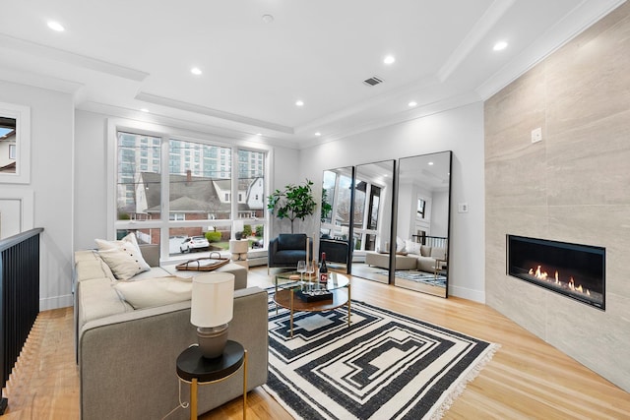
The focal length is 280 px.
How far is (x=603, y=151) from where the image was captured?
6.77ft

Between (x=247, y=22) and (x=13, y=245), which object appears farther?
(x=247, y=22)

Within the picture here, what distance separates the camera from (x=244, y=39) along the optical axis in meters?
2.70

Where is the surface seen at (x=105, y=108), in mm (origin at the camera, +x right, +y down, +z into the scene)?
(-3011, -1459, 4027)

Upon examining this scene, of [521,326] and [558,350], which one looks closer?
[558,350]

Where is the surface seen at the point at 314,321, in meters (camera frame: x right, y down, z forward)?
(-0.01, 1.15, 2.89)

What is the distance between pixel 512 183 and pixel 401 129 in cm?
193

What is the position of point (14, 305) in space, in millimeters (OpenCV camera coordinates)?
(-2051, 651, 1908)

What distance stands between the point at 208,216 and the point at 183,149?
1.30 meters

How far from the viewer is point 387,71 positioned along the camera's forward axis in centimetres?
329

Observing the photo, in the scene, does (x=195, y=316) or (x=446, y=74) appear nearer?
(x=195, y=316)

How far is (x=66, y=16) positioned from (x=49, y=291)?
2.95m

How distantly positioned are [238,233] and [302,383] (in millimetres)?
4090

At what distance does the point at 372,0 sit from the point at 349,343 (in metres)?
2.83

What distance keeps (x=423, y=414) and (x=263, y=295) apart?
1166 millimetres

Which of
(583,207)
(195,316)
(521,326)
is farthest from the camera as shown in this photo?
(521,326)

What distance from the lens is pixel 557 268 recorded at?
2.53 metres

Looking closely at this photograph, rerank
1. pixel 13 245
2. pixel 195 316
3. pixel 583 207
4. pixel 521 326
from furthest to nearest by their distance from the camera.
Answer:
pixel 521 326 > pixel 583 207 > pixel 13 245 > pixel 195 316

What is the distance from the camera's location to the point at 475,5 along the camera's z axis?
7.34ft

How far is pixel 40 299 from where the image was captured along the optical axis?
3.22 m

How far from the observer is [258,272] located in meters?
5.14

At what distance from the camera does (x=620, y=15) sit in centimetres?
196

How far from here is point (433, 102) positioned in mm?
3914
